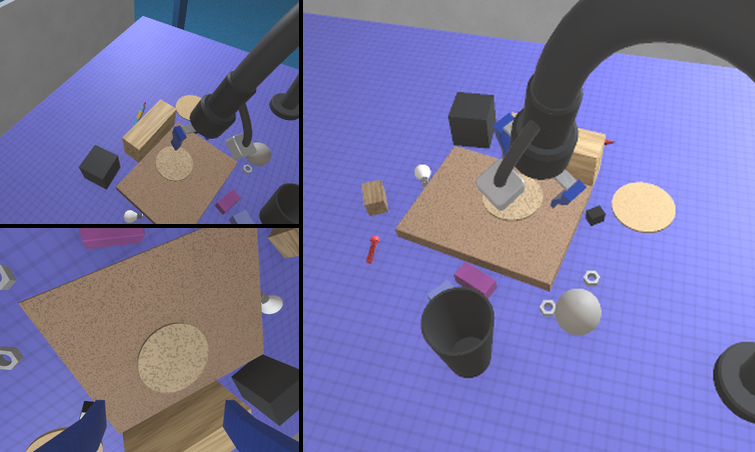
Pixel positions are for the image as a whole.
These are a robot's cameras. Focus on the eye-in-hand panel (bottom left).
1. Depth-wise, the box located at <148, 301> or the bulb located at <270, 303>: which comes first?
the box
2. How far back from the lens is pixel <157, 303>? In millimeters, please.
144 millimeters
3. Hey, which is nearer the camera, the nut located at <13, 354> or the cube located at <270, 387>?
the nut
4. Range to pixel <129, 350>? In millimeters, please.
152 millimeters
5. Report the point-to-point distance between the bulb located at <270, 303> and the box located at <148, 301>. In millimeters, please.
165 millimeters
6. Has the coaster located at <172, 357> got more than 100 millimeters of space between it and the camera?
yes
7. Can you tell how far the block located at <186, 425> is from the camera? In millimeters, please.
169 millimeters
